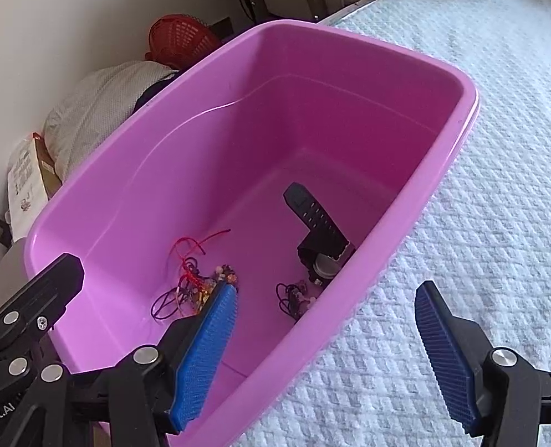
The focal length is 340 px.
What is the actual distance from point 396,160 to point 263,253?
0.183 m

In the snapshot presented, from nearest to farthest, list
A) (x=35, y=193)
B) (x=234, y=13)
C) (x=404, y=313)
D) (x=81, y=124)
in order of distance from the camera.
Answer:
1. (x=404, y=313)
2. (x=35, y=193)
3. (x=81, y=124)
4. (x=234, y=13)

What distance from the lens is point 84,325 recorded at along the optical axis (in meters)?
0.234

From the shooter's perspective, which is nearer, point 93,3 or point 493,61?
point 493,61

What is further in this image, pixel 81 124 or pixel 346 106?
pixel 81 124

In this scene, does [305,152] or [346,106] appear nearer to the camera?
[346,106]

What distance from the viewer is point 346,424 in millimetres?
279

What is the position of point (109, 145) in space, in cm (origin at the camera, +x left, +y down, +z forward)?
(15.4, -6.9, 28.0)

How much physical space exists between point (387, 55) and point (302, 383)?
1.059 feet

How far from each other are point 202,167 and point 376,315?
0.805 feet

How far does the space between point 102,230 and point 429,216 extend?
0.357 m

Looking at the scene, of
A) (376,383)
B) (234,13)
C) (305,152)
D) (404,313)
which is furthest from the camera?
(234,13)

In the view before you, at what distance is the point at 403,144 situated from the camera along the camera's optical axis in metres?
0.323

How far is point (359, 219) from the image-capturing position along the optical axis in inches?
15.30

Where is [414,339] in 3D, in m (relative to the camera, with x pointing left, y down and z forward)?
(-0.136, 0.118, 0.307)

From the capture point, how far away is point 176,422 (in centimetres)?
6.6

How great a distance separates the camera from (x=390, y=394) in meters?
0.284

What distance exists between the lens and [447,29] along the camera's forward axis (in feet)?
1.770

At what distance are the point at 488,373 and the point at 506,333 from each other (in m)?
0.292

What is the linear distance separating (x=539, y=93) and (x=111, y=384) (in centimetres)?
63.7

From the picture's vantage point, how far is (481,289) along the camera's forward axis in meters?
0.309

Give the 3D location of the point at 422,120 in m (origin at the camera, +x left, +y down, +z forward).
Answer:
(-0.134, -0.096, 0.284)

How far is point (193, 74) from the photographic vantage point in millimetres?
306
